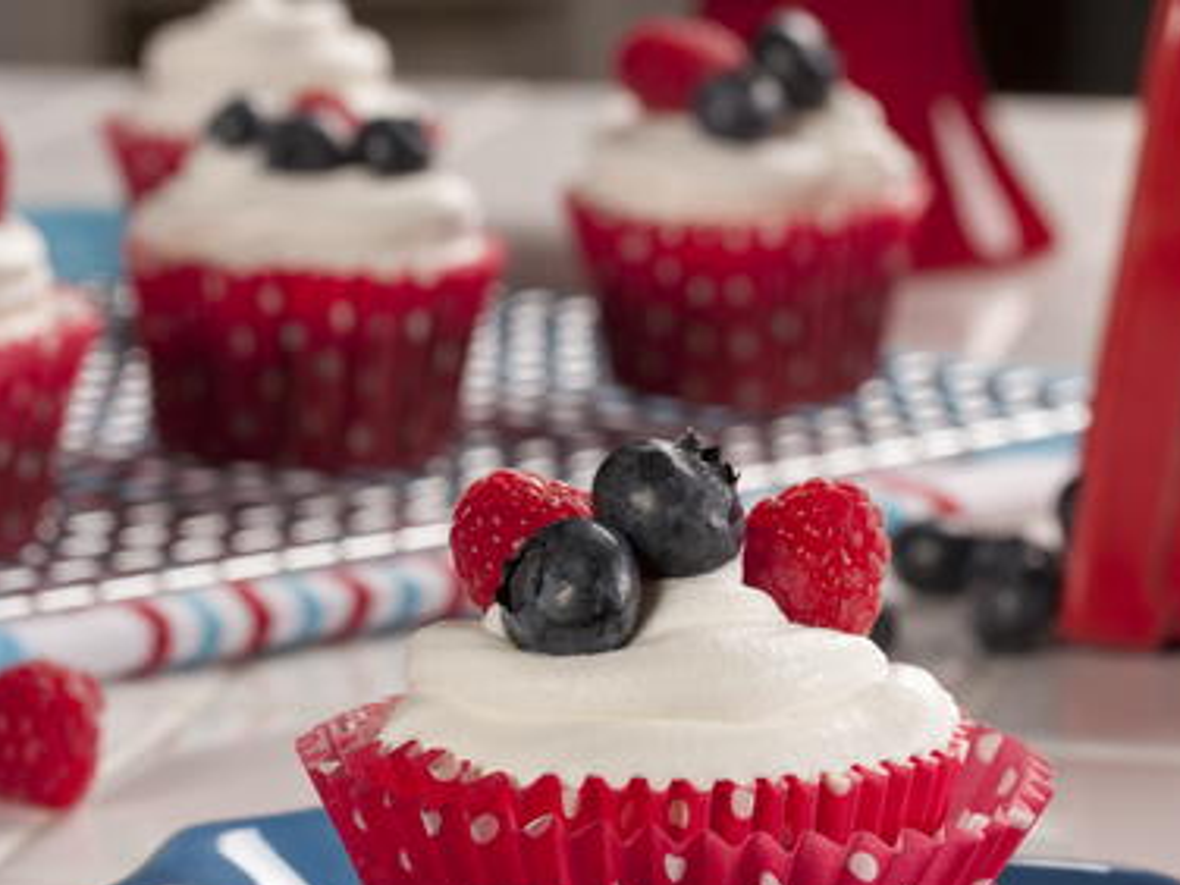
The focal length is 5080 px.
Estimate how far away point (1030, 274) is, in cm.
100.8
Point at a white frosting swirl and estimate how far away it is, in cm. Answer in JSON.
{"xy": [673, 695], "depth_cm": 52.1}
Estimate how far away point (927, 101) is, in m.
0.978
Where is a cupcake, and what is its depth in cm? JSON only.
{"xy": [676, 792], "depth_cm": 52.0}
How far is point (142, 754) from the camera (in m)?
0.681
